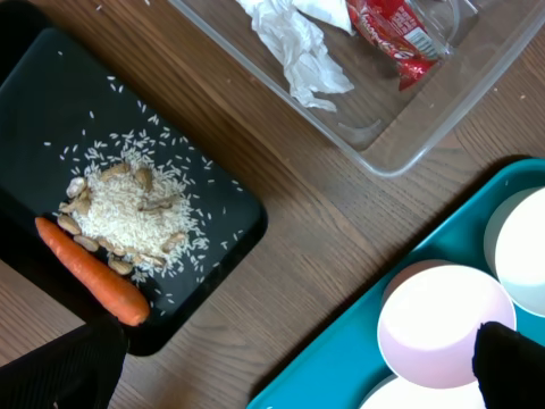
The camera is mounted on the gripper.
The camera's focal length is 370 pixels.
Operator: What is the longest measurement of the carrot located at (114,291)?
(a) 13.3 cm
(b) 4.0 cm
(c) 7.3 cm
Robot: (a) 13.3 cm
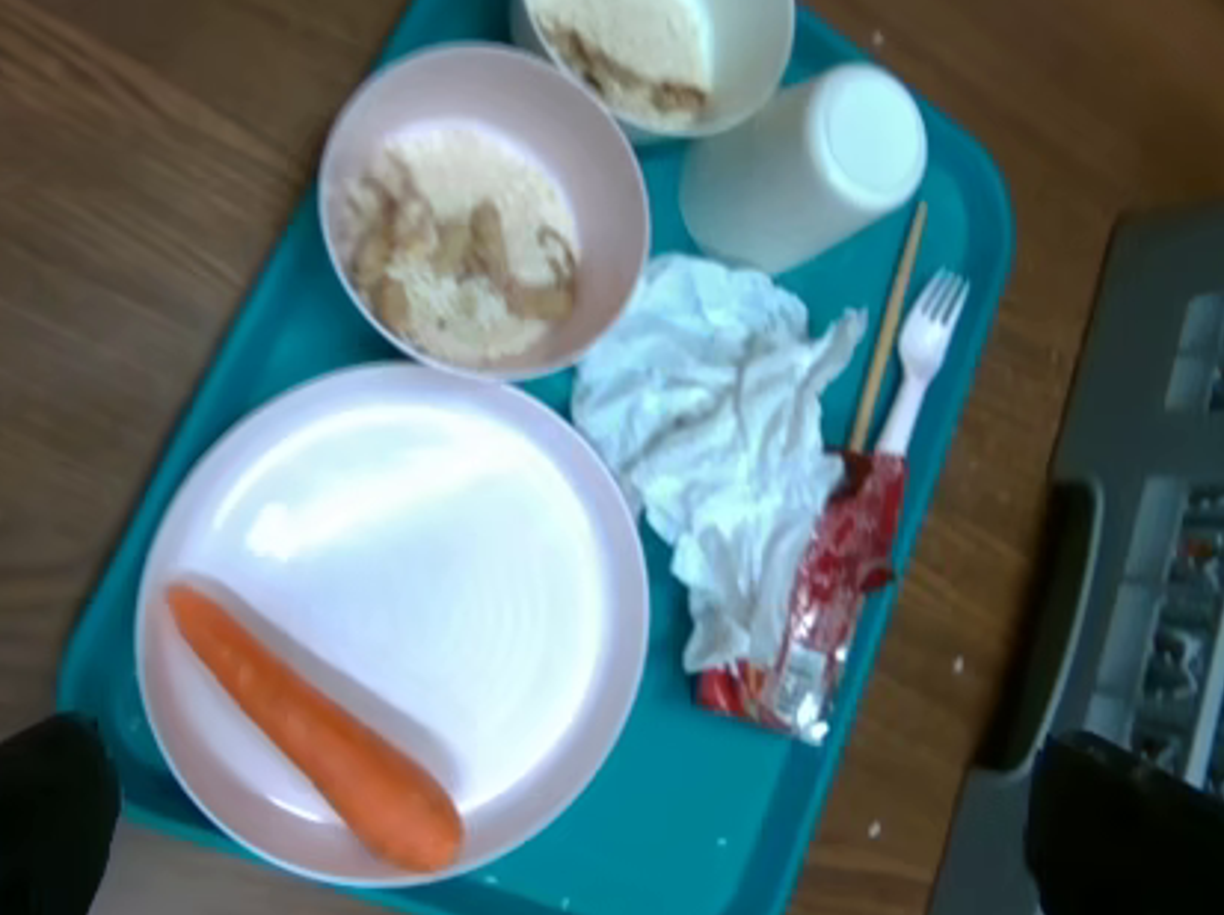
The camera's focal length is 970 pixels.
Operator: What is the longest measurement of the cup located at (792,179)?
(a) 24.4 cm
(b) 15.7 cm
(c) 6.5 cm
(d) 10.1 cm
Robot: (d) 10.1 cm
